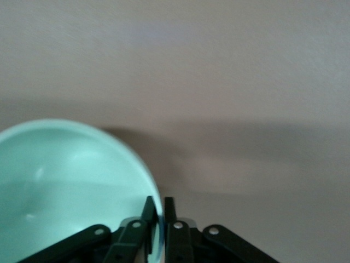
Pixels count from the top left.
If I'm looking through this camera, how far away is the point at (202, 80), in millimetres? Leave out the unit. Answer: 163
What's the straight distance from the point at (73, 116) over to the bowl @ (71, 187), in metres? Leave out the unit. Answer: 0.058
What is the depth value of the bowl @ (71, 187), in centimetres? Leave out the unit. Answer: 17.2
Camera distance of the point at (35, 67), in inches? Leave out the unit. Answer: 6.5
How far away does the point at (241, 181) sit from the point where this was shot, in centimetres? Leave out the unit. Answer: 17.9
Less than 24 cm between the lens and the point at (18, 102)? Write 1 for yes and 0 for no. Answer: 1
